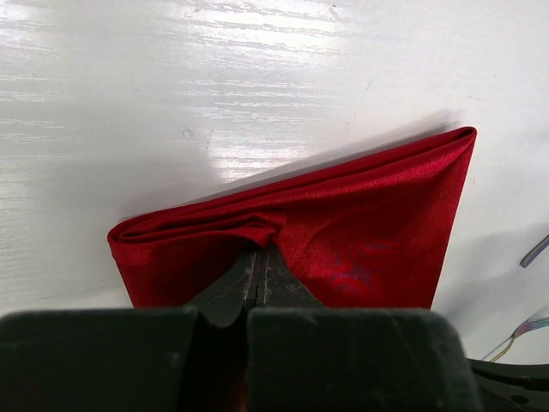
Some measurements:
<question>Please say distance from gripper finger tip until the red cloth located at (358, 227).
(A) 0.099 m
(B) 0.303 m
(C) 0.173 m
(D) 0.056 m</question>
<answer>D</answer>
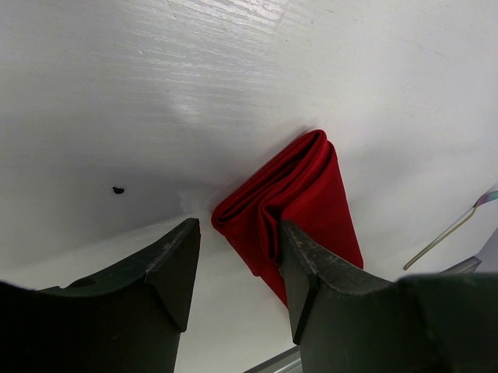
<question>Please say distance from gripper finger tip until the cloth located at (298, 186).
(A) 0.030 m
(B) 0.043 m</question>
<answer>B</answer>
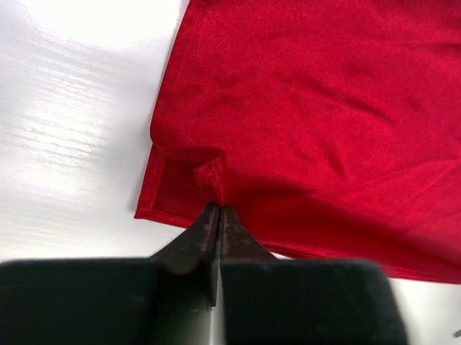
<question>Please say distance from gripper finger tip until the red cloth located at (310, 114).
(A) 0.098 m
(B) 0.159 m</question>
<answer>A</answer>
